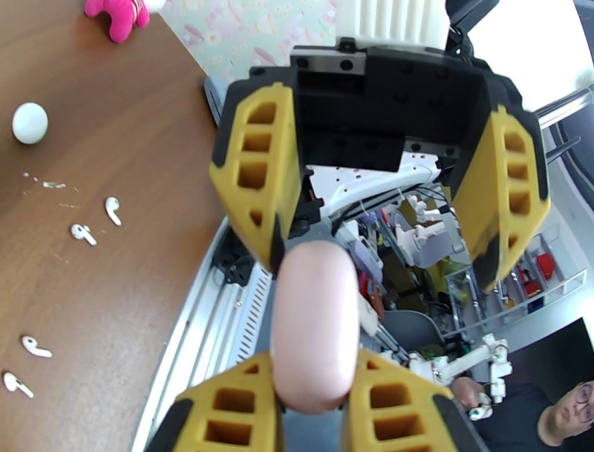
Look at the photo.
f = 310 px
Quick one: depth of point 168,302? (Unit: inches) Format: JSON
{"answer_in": 13.0}
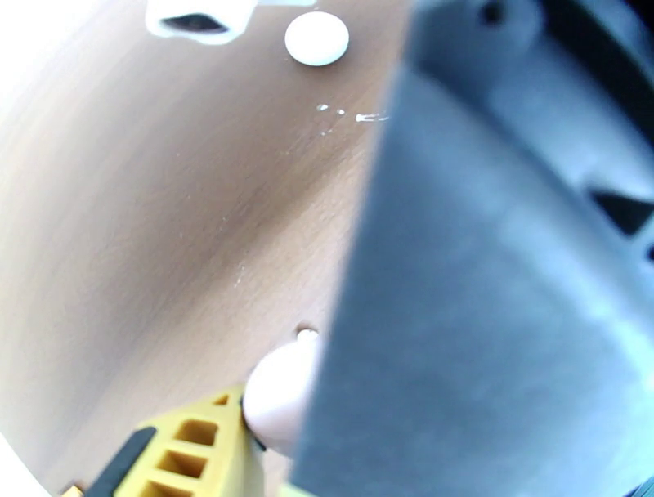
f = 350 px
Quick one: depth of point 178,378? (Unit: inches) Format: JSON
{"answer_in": 9.2}
